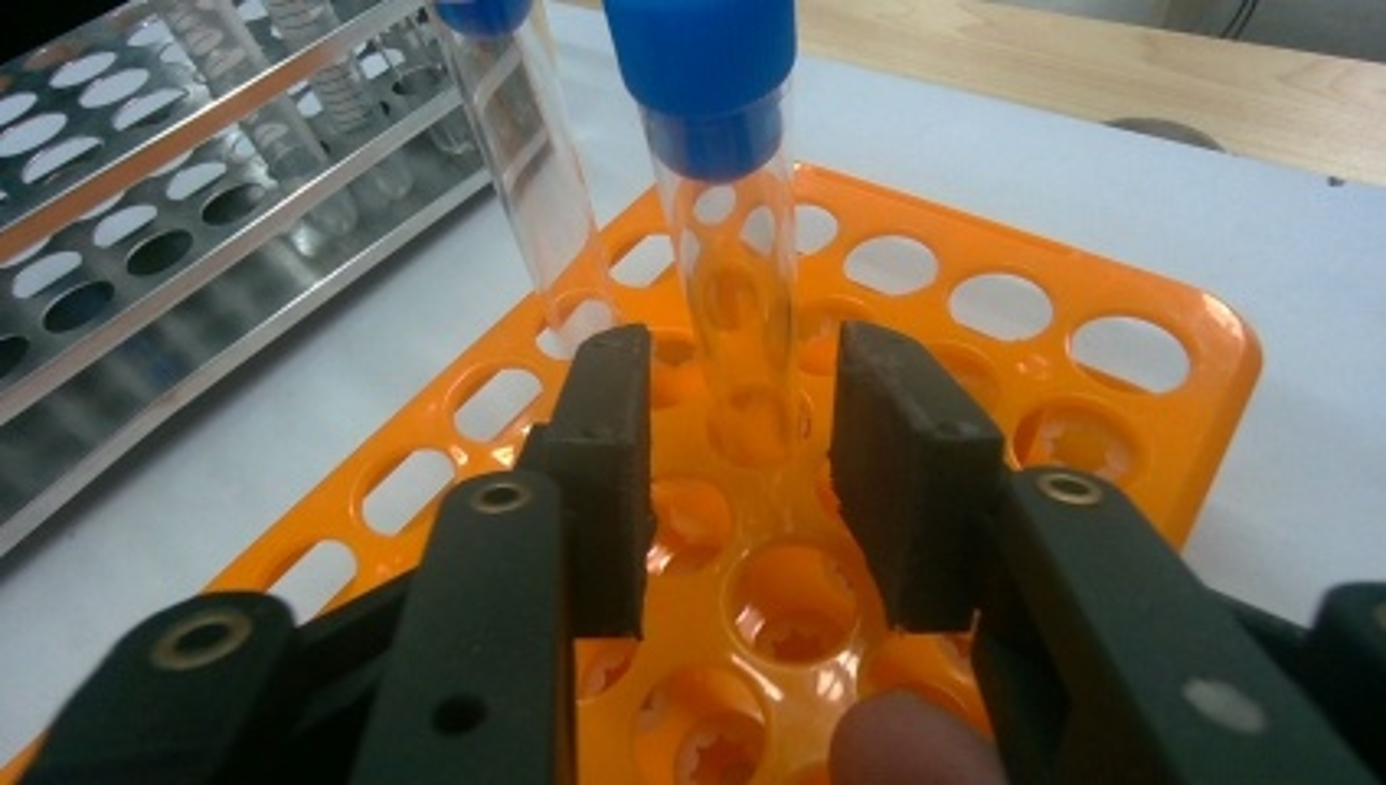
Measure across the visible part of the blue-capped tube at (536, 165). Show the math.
Actual size ≈ 1.3 cm
Edge pixels: (496, 178), (574, 154)
Apparent size = √((574 − 496)² + (178 − 154)²) = 82 px
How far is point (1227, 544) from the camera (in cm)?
14.5
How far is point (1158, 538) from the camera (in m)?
0.063
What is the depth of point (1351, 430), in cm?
15.3
